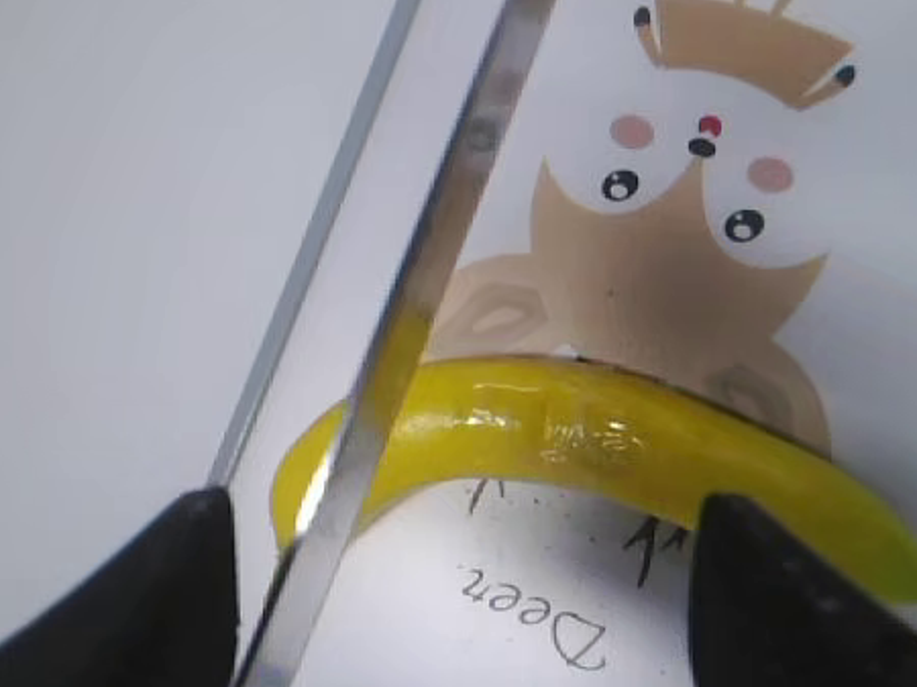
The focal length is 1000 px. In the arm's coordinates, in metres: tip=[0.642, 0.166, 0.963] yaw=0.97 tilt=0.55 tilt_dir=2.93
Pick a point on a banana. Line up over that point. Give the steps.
Banana: at (602, 447)
Going straight down, the gripper lands at: (595, 504)
Gap right in the picture ≈ 0.004 m
Gap up in the picture ≈ 0.017 m
Picture right, in the arm's axes = (cos(yaw), sin(yaw)) = (cos(0.97), sin(0.97)) = (0.565, 0.825)
Picture up, in the arm's axes = (-sin(yaw), cos(yaw)) = (-0.825, 0.565)
Move = gap right × picture right + gap up × picture up = 0.004 × (0.565, 0.825) + 0.017 × (-0.825, 0.565) = (-0.012, 0.013) m
Target = tip + move = (0.642, 0.166) + (-0.012, 0.013) = (0.630, 0.179) m
Distance to move = √((-0.012)² + 0.013²) = 0.018 m
Lined up to begin with (within 0.02 m)? 0.018 < 0.02, so yes
